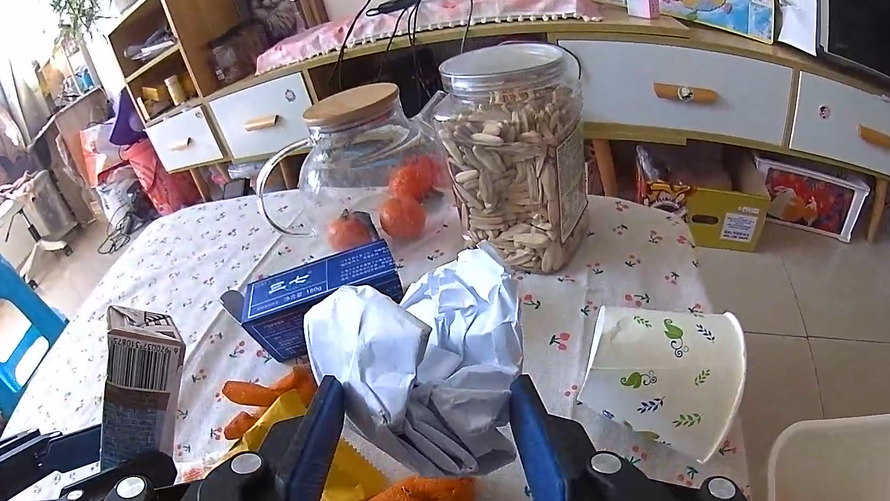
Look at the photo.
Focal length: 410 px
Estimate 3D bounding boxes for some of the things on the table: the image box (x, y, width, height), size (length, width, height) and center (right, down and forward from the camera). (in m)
- white paper cup: [578, 307, 169, 156], [0.084, 0.068, 0.053], [0.114, 0.066, 0.182] m

